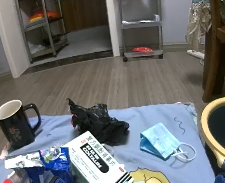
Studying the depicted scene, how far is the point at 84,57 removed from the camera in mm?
1878

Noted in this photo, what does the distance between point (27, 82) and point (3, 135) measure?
0.785m

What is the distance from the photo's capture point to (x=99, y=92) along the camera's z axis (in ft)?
3.742

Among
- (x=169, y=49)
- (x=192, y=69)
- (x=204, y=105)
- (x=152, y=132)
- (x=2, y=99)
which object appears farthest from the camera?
(x=169, y=49)

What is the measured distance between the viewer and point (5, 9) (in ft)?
5.321

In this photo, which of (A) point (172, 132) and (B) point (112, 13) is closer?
(A) point (172, 132)

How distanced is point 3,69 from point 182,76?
6.059 feet

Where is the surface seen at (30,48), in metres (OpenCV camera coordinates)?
(-1.058, -0.584, 2.170)

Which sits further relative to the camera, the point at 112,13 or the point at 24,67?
the point at 24,67

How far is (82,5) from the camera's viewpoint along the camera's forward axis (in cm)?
316.7

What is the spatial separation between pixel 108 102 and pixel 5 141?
635mm

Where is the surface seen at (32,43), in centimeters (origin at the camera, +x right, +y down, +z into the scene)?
(-106.3, -65.8, 221.2)

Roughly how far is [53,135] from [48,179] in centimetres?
23.2

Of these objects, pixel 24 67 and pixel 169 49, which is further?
pixel 24 67

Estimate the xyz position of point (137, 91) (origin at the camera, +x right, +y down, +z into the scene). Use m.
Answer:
(0.150, -0.004, 1.083)

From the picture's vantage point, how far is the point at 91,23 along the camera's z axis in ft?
10.920

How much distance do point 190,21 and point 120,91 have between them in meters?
0.572

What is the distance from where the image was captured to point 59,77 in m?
1.507

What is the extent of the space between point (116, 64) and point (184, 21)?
0.755 m

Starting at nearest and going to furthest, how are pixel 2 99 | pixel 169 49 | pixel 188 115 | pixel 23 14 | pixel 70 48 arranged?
pixel 188 115 < pixel 2 99 < pixel 169 49 < pixel 23 14 < pixel 70 48

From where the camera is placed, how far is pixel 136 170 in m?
0.331

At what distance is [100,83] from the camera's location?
1.269 meters

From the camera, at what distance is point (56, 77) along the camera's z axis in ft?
5.019
